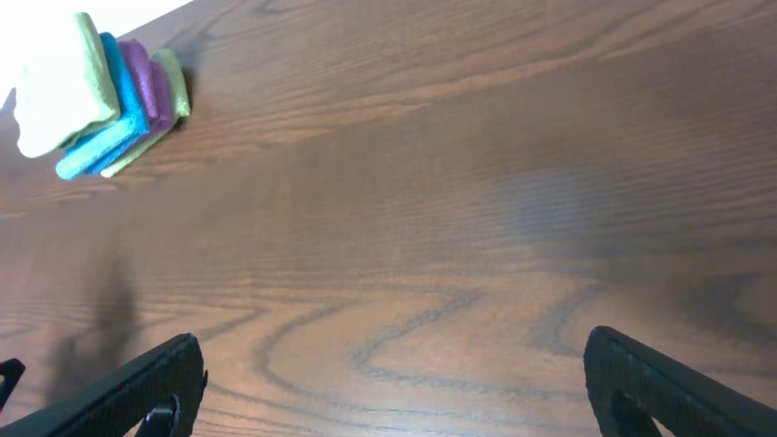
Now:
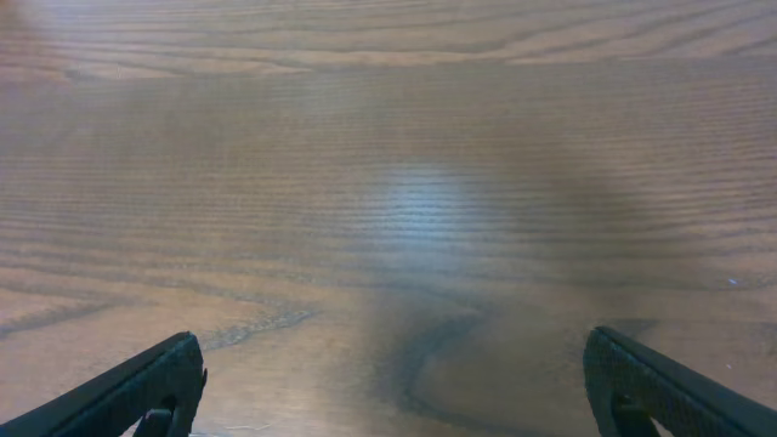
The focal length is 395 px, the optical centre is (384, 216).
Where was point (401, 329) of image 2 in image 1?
[544, 300]
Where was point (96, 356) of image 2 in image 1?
[346, 337]
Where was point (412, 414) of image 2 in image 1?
[562, 356]
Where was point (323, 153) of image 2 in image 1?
[457, 174]
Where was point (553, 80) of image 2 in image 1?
[644, 68]
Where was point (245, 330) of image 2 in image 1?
[435, 312]
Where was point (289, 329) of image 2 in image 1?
[464, 308]
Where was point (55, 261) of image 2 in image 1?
[300, 281]
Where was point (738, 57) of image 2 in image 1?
out of view
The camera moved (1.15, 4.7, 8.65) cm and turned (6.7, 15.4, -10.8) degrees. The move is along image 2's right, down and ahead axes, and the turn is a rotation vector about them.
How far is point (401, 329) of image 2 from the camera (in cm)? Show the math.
Same point in image 1: (544, 300)
Lens distortion: small
Without the rotation = (544, 300) rotated by (-6.7, -15.4, 10.8) degrees = (412, 361)
Disparity in y = 361 - 329 = 32 px
Pixels from centre = 361 - 216 = 145 px
Depth = (focal length × move down - pixels from centre × move ahead) / disparity = (395 × 4.7 - 145 × 8.65) / 32 = (1856.5 - 1254.25) / 32 = 602.25 / 32 = 18.8 cm
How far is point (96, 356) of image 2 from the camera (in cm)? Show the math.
Same point in image 1: (346, 337)
Lens distortion: small
Without the rotation = (346, 337) rotated by (-6.7, -15.4, 10.8) degrees = (199, 380)
Disparity in x = 199 - 96 = 103 px
Pixels from centre = 199 - 384 = -185 px
Depth = (focal length × move right - pixels from centre × move ahead) / disparity = (395 × 1.15 - (-185) × 8.65) / 103 = (454.25 - (-1600.25)) / 103 = 2054.5 / 103 = 19.9 cm
